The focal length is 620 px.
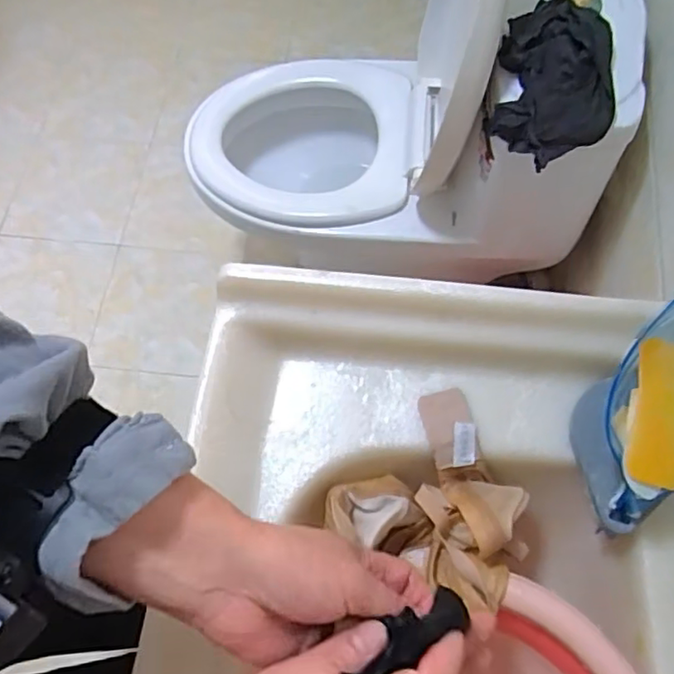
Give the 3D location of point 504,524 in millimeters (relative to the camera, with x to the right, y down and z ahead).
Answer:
(124, 138, 460)

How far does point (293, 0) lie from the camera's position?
1.827 meters

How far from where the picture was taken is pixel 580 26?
0.721 meters

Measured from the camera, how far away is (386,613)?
12.81 inches

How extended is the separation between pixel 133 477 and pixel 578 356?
342 mm

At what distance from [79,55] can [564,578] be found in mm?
1927

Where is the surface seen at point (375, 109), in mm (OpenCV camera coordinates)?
(72, -420, 1130)

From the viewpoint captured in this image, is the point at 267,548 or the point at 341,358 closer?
the point at 267,548

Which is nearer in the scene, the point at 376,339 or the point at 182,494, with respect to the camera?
the point at 182,494

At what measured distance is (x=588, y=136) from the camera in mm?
731

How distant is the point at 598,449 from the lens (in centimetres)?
45.6

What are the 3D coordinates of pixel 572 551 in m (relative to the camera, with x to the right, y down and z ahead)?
(0.201, 0.183, 0.528)

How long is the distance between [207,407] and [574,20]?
62.6 centimetres

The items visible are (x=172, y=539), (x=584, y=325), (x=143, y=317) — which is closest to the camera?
(x=172, y=539)

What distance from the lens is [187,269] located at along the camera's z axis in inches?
57.58

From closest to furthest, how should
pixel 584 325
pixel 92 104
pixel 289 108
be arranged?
pixel 584 325
pixel 289 108
pixel 92 104

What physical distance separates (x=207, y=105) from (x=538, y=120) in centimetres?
73.3

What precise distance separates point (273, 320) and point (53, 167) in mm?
1382

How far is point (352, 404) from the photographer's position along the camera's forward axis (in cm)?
50.6

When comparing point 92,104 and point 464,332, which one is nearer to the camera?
point 464,332

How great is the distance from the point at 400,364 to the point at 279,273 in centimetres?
12.2

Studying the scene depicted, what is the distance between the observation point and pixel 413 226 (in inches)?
40.54

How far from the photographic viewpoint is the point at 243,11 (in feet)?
5.870
